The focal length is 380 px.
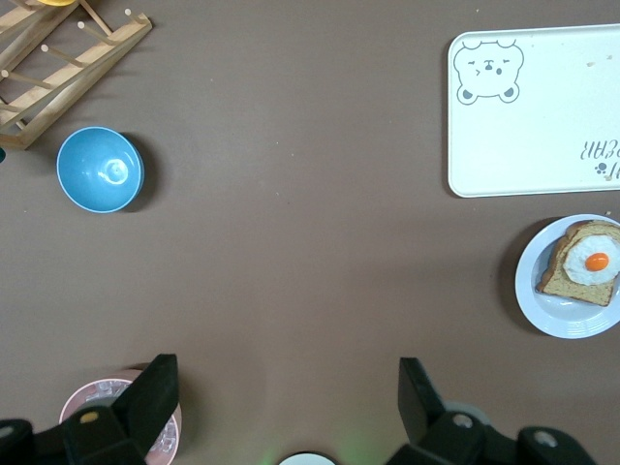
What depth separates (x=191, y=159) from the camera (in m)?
0.640

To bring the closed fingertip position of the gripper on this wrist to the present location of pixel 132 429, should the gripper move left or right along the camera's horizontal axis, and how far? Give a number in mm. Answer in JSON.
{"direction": "left", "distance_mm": 46}

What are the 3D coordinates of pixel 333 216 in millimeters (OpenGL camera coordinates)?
(36, 35, -655)

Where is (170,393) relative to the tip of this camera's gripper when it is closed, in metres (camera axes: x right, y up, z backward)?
(-0.045, 0.001, 0.019)

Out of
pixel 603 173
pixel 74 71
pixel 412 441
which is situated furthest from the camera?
pixel 603 173

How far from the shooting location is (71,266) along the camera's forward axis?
667 mm

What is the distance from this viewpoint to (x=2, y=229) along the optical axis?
0.657 meters

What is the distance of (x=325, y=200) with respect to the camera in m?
0.651

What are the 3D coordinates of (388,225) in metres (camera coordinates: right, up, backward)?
(0.133, 0.020, -0.657)

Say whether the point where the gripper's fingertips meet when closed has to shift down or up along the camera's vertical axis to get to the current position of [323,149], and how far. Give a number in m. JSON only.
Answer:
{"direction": "up", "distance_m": 0.210}

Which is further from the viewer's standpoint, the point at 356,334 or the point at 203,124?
the point at 356,334

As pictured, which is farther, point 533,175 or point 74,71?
point 533,175

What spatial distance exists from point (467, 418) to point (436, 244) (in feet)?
1.916

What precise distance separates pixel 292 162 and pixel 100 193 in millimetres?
329

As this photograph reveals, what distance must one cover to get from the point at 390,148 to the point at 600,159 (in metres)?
0.361

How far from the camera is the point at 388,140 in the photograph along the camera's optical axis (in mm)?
636

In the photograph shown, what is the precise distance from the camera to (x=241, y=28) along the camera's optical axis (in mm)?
610

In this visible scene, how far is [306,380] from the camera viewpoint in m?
0.700

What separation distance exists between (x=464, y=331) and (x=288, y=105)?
1.677 ft

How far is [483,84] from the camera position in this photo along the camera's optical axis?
621mm

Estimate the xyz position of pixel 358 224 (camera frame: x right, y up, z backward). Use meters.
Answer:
(0.080, 0.022, -0.657)

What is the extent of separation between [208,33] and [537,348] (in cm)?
80.2

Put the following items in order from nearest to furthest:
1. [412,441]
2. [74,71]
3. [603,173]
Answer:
[412,441] → [74,71] → [603,173]

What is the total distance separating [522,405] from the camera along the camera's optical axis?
27.89 inches

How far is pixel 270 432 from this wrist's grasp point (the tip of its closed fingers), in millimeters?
637

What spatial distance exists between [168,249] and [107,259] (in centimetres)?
11.2
